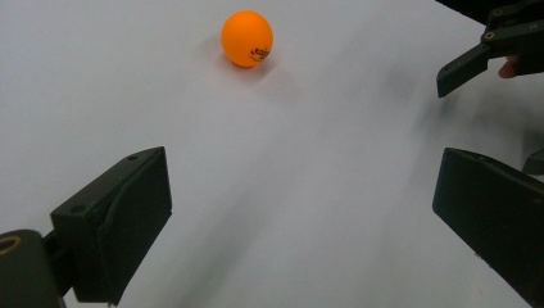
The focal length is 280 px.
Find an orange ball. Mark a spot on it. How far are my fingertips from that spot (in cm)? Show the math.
Where the fingertips would meet: pixel (296, 159), depth ≈ 11.2 cm
Orange ball: pixel (246, 32), depth ≈ 19.8 cm
Forward = object depth − fingertip depth = 19.8 − 11.2 = 8.6 cm
Right of the fingertips ≈ -2.8 cm
Down from the fingertips ≈ -8.8 cm
Straight-line distance = √(forward² + right² + down²) = √(8.6² + (-2.8)² + (-8.8)²) = 12.6 cm
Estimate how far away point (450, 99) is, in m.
0.262
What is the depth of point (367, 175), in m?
0.200
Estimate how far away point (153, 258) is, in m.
0.144
